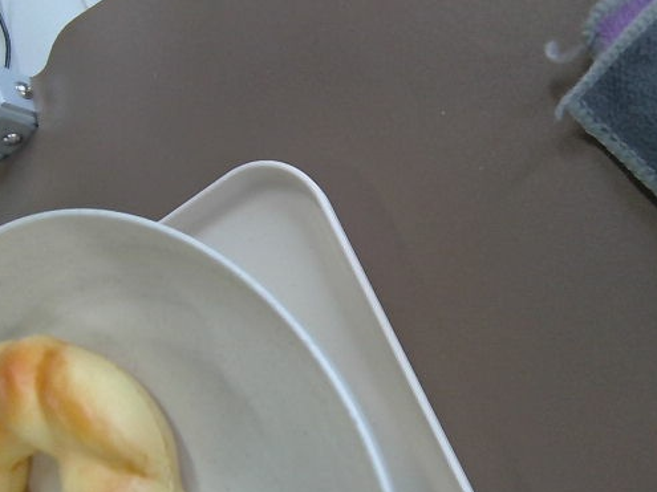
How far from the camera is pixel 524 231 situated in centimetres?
22.2

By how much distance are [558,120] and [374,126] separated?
74 millimetres

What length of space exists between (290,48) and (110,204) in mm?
117

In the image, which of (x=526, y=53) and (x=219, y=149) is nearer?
(x=526, y=53)

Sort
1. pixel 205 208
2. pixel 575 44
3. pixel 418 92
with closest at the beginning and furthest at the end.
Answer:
pixel 575 44
pixel 418 92
pixel 205 208

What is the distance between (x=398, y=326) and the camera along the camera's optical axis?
9.43 inches

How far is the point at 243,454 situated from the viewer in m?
0.218

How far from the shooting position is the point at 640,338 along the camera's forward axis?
0.666 ft

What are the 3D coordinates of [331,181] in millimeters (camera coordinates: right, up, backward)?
(1, 27, -257)

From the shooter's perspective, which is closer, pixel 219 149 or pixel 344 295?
pixel 344 295

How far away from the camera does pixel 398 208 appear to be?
0.800 feet

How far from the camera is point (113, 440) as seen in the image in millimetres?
208

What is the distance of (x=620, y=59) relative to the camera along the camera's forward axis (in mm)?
202

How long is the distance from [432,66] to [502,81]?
0.095 ft

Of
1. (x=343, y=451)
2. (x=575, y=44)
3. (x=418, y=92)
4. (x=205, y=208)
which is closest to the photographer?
(x=343, y=451)

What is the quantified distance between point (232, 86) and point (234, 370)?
0.436 feet

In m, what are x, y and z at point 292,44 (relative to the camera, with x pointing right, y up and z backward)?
(-0.015, 0.088, -0.271)

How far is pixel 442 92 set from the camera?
0.788 ft

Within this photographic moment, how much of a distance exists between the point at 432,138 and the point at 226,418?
13.2cm

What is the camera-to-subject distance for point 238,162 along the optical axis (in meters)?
0.278

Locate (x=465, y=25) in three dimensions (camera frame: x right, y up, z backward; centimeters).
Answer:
(5.3, 8.5, -23.8)

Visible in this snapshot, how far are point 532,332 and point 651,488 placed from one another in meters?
0.063
